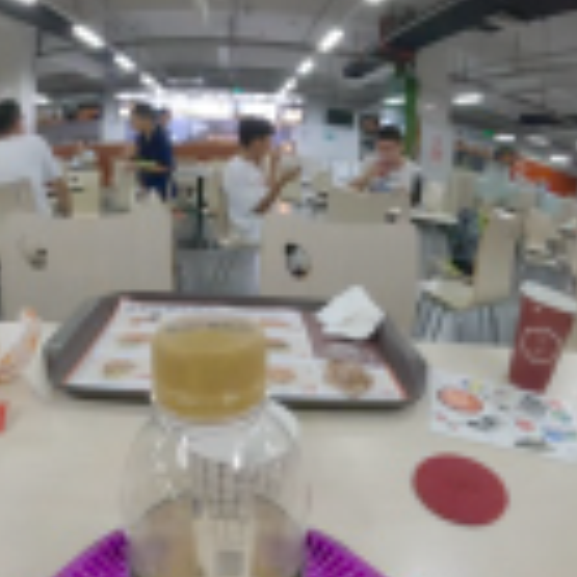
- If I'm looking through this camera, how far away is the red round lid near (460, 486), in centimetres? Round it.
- The red round lid near (460, 486) sits about 34 centimetres away.
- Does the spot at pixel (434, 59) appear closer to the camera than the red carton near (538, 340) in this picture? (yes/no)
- no
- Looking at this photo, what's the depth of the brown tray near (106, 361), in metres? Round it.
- That's 0.48 metres.
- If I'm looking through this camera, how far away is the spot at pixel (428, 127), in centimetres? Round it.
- I'd say 631 centimetres.
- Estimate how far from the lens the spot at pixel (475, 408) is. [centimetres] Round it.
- The depth is 47 centimetres.
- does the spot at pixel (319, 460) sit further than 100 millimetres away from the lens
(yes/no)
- yes
